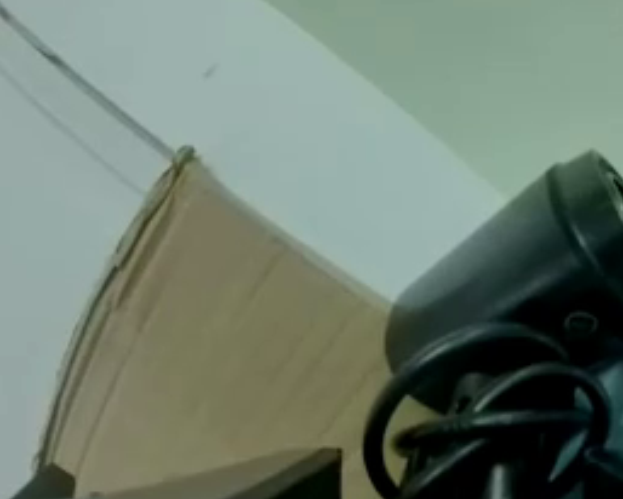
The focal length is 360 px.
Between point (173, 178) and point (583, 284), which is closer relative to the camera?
point (583, 284)

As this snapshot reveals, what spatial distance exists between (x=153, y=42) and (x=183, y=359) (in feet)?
0.52

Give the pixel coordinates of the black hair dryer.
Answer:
(539, 301)

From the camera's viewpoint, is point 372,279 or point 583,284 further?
point 372,279

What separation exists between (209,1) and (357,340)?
189mm

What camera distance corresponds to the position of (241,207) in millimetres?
179

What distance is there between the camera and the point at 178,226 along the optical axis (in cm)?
17.9

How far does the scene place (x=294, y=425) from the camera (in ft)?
0.60

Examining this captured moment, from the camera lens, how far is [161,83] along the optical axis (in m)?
0.19

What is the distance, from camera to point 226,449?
0.625 feet

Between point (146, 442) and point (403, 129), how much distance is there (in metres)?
0.22

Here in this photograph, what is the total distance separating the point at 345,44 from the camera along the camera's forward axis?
0.35m

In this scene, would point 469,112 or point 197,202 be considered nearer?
point 197,202

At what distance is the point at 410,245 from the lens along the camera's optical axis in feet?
0.60

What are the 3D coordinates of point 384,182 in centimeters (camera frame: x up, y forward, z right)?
(3.4, 18.3, 3.5)

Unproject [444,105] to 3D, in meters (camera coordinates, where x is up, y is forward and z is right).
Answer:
(0.152, 0.348, 0.128)

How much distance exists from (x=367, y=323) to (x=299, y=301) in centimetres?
3.3

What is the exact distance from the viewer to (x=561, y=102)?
0.34 metres
